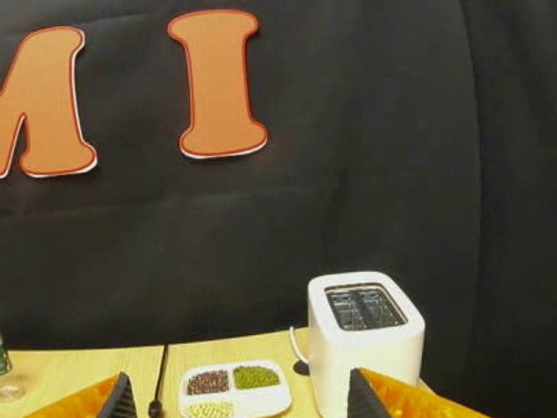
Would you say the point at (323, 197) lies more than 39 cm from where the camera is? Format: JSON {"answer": true}
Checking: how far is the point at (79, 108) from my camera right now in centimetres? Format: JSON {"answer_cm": 68.8}
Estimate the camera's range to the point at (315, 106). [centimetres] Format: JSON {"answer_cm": 77.1}
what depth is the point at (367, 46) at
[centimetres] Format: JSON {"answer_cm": 76.7}
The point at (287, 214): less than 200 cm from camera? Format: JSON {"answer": true}
